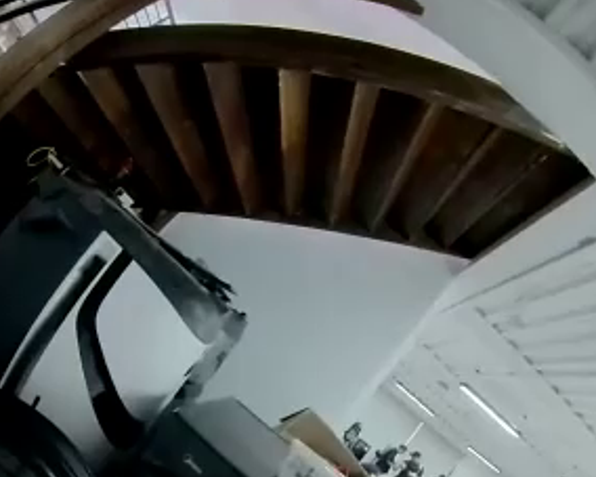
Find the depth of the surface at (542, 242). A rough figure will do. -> 54 in or so.
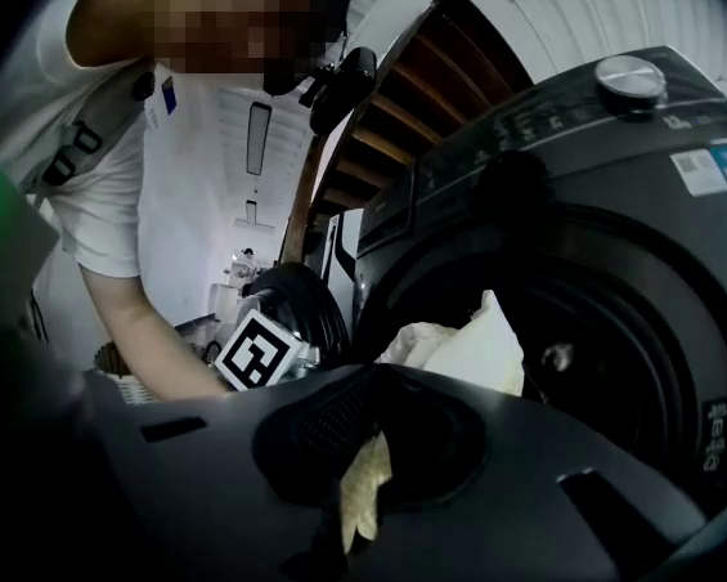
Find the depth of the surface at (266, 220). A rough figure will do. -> 183 in or so.
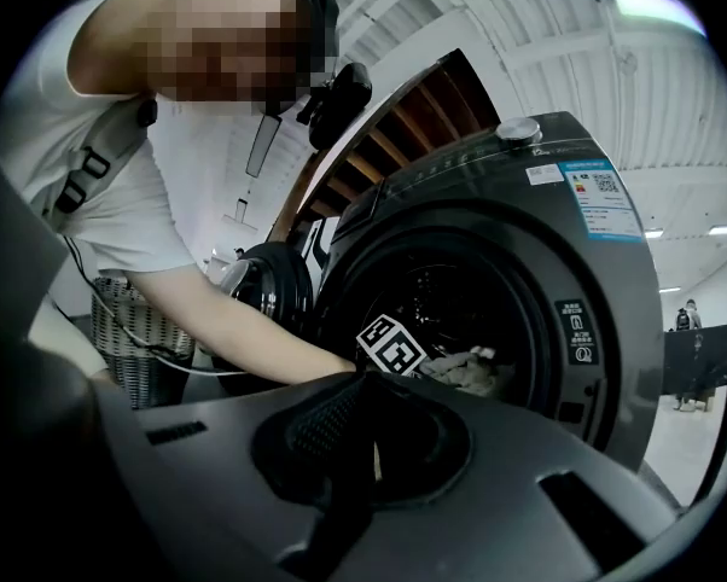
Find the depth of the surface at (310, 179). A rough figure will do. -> 70 in or so.
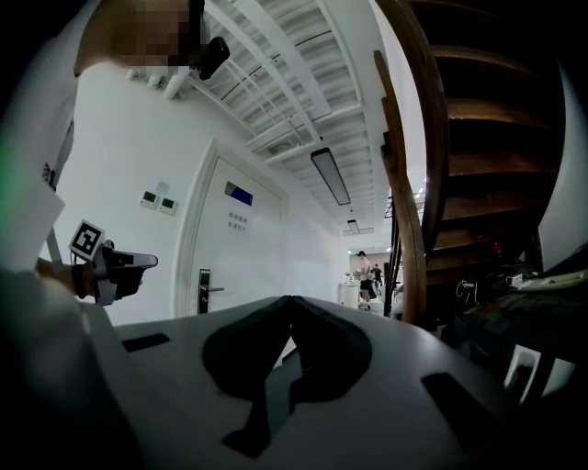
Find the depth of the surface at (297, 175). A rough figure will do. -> 82 in or so.
